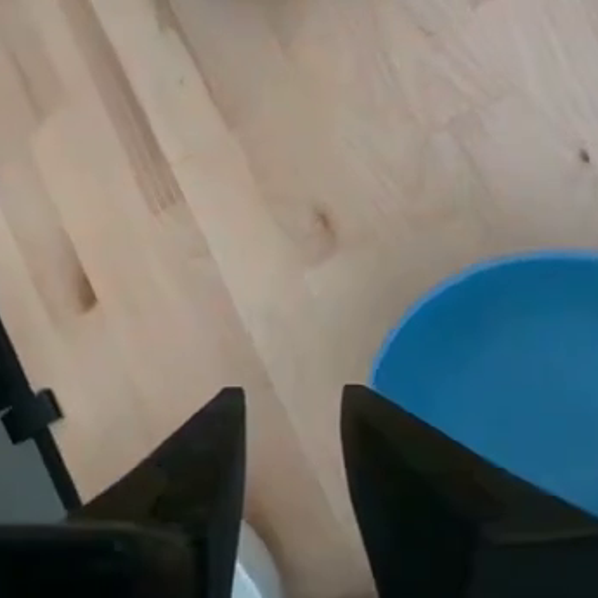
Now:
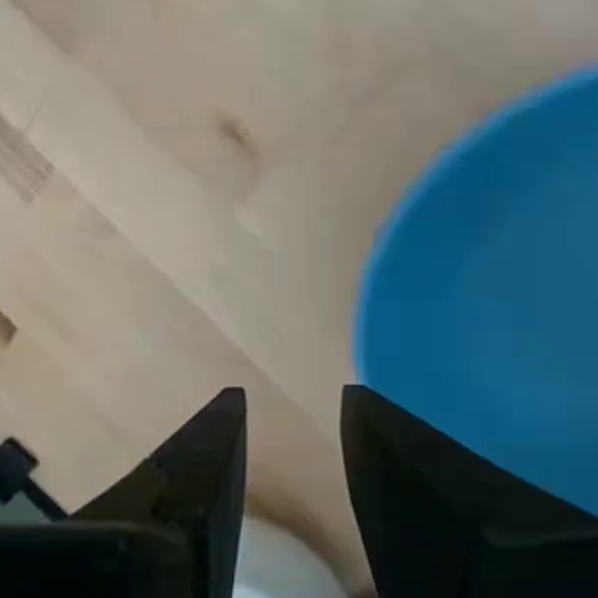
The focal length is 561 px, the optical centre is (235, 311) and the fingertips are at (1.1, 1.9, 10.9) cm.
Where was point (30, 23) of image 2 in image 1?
[209, 99]
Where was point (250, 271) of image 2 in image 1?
[298, 318]
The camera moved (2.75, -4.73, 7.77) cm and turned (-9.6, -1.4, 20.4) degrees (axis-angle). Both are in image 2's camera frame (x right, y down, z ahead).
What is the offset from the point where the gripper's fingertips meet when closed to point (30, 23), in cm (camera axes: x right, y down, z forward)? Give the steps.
Match in image 1: (209, 99)
Lens distortion: small
Corrected for the turn = (209, 99) rotated by (9.6, 1.4, -20.4) degrees = (126, 8)
Parallax in x = 126 − 30 = 96 px
Pixels from centre = 126 − 235 = -109 px
Depth = (focal length × move right − pixels from centre × move ahead) / parallax = (561 × 2.75 − (-109) × 7.77) / 96 = (1542.75 − (-846.93)) / 96 = 2389.68 / 96 = 24.9 cm
Right of the camera ≈ -9.2 cm
Down from the camera ≈ -12.9 cm
From the fingertips = (right, down, depth) − fingertips = (-9.2, -12.9, 24.9) − (1.1, 1.9, 10.9) = (-10.3, -14.8, 14.0) cm
Between the fingers? no
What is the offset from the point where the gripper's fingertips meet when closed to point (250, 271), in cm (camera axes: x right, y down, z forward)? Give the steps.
Match in image 1: (298, 318)
Lens distortion: small
Corrected for the turn = (298, 318) rotated by (9.6, 1.4, -20.4) degrees = (294, 200)
Parallax in y = 200 − 271 = -71 px
Pixels from centre = 200 − 311 = -111 px
Depth = (focal length × move down − pixels from centre × move ahead) / parallax = (561 × (-4.73) − (-111) × 7.77) / (-71) = (-2653.53 − (-862.47)) / (-71) = -1791.06 / (-71) = 25.2 cm
Right of the camera = (x − centre x) × depth / focal length = (250 − 235) × 25.2 / 561 = 0.7 cm
Down from the camera = (y − centre y) × depth / focal length = (271 − 311) × 25.2 / 561 = -1.8 cm
From the fingertips = (right, down, depth) − fingertips = (0.7, -1.8, 25.2) − (1.1, 1.9, 10.9) = (-0.4, -3.7, 14.3) cm
Between the fingers? no
